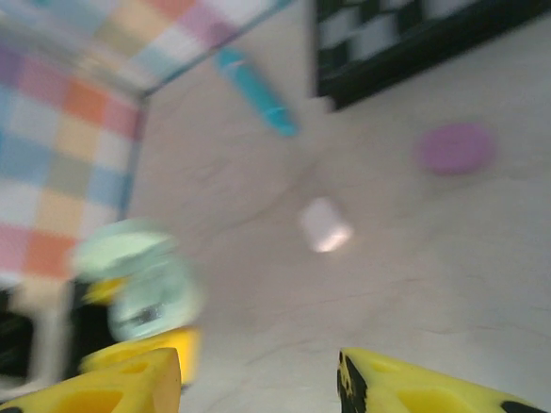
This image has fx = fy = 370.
Q: Relative to the TCP, is the pink-purple disc @ (460, 148) off to the right?
A: yes
Q: What's the depth of the pink-purple disc @ (460, 148) in this frame (centimetres)? Round it. Tell me briefly.
A: Depth: 31 centimetres.
